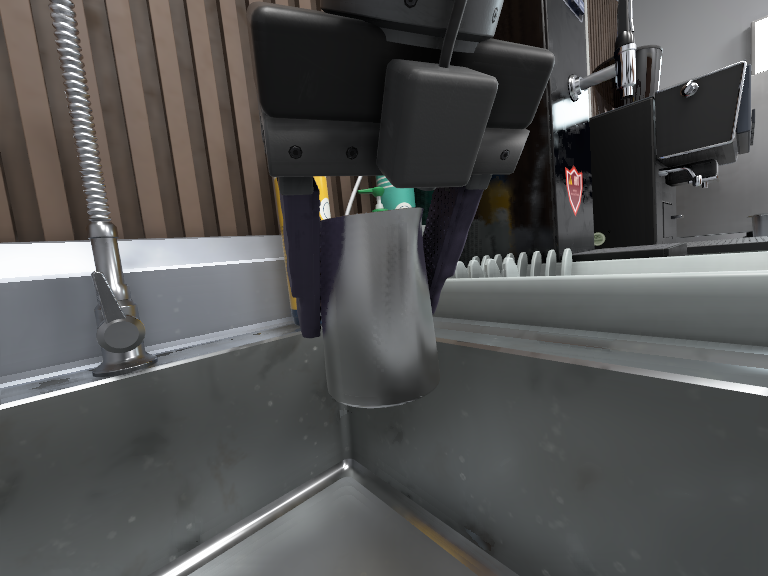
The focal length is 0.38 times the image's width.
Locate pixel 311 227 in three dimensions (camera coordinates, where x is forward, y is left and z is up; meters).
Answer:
(0.145, 0.033, 0.028)

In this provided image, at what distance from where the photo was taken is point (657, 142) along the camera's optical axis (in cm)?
65.4

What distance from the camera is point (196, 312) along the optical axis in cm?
38.2

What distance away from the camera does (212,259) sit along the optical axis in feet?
1.305

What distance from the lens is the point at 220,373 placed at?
33.3 cm

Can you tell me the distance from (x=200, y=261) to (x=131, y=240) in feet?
0.238

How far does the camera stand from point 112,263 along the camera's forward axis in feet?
0.966

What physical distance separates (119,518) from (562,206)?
0.600m

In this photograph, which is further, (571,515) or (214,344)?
(214,344)

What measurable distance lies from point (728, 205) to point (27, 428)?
1934 mm

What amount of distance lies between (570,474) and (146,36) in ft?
2.099

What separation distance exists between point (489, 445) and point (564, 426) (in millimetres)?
69

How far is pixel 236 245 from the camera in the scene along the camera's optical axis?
0.428 metres

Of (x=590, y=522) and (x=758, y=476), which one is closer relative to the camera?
(x=758, y=476)

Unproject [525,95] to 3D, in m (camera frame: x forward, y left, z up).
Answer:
(0.126, -0.057, 0.077)

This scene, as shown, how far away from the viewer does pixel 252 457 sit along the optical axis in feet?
1.150

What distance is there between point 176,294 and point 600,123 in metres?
0.902

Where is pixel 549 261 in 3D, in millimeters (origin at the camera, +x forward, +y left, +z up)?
(416, -218, 35)

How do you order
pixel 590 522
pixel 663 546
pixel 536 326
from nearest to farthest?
pixel 663 546
pixel 590 522
pixel 536 326

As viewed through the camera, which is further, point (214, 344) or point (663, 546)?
point (214, 344)

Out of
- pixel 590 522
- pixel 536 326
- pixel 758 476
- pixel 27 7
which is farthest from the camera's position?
pixel 27 7

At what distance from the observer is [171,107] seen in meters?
0.400

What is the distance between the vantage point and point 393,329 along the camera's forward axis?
16.7 centimetres
